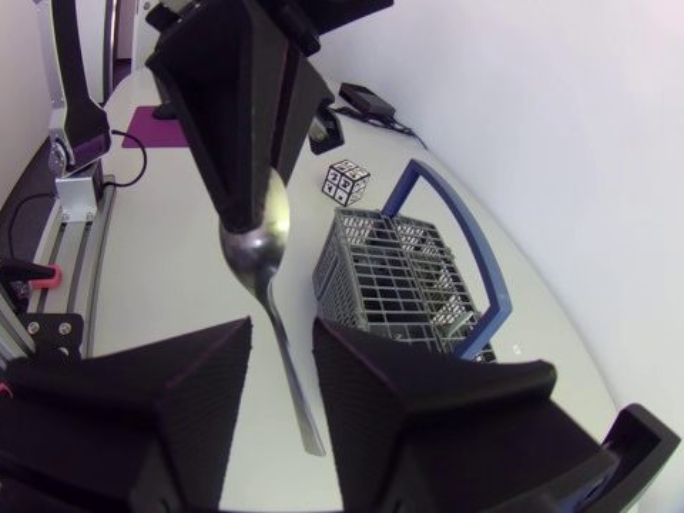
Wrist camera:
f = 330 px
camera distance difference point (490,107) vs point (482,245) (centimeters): 53
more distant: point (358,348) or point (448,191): point (448,191)
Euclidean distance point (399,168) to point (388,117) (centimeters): 36
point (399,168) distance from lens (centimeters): 83
